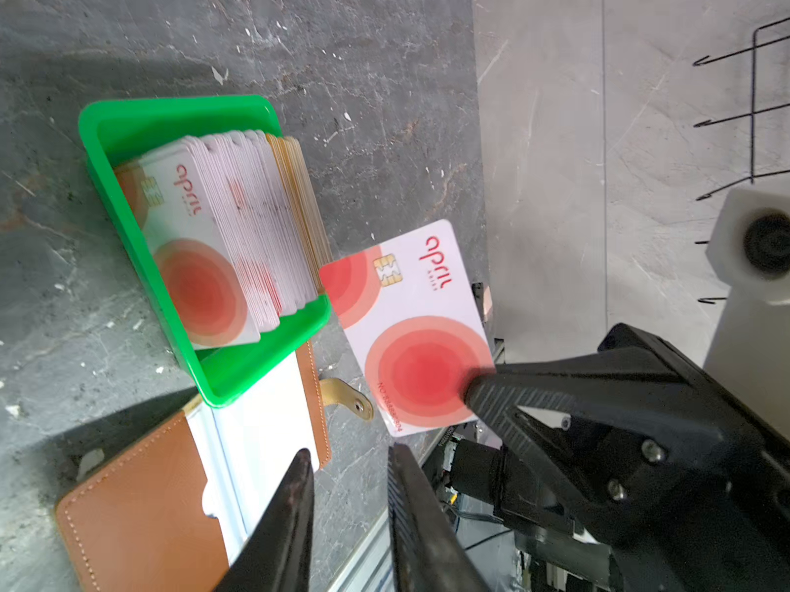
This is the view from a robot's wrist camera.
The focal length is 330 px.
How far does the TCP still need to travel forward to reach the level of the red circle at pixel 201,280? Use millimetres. 80 mm.
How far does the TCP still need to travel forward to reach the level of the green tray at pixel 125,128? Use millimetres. 86 mm.
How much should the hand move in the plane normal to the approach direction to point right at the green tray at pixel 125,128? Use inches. 3.6 in to the left and 3.1 in up.
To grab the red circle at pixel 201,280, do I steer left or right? Left.
